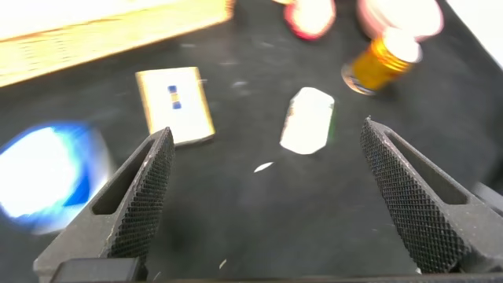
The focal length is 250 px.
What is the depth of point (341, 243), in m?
0.324
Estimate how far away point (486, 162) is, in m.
0.478
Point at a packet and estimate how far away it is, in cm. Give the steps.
Position in the image: (309, 119)
Edges: (300, 153), (317, 88)
Size in the image = √((317 − 300)² + (153 − 88)²) = 67 px
Real size ≈ 9.3 cm
Distance = focal length × real size / size in the image = 250 × 9.3 / 67 = 34.7 cm
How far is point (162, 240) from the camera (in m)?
0.262
